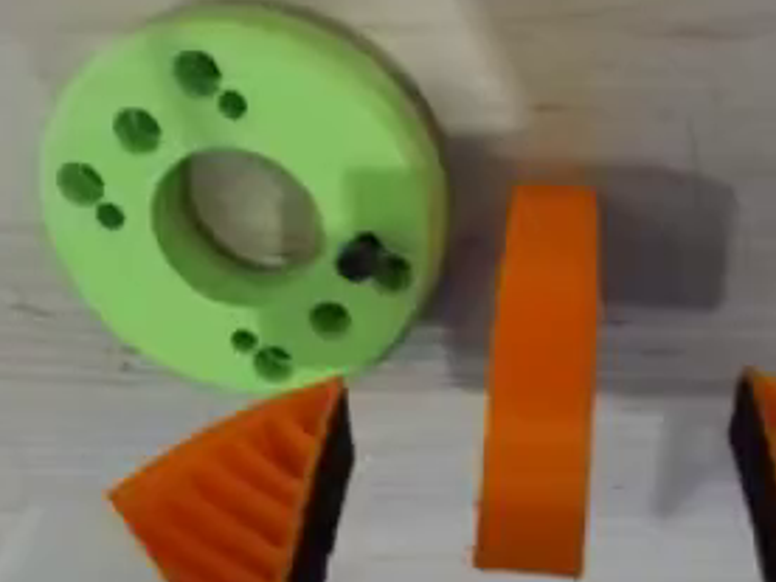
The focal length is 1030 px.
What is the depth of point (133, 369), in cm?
27.1
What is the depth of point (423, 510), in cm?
29.0
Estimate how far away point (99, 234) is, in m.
0.23
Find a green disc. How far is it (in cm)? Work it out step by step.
Pixel: (234, 77)
Endpoints: (43, 198), (445, 198)
Size in the image = 445 − 43 = 402 px
Physical size ≈ 8.8 cm
Depth = focal length × physical size ÷ size in the image = 1030 × 8.8 ÷ 402 = 22.5 cm
